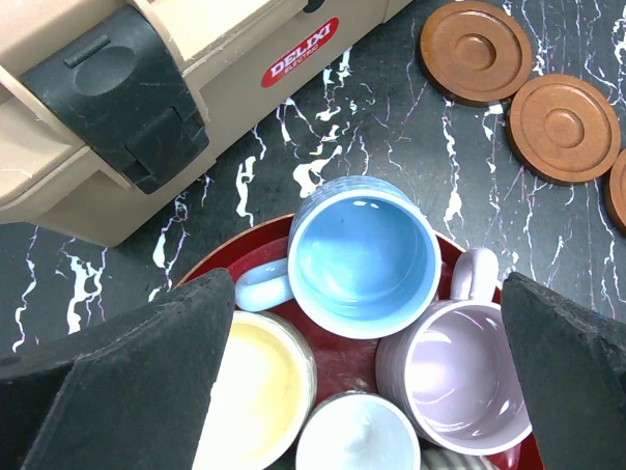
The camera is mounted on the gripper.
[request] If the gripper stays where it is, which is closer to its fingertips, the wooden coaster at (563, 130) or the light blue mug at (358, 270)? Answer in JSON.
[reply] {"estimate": "light blue mug"}
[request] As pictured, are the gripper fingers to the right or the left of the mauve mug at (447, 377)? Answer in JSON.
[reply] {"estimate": "left"}
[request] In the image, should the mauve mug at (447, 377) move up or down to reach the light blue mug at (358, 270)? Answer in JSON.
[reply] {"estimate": "up"}
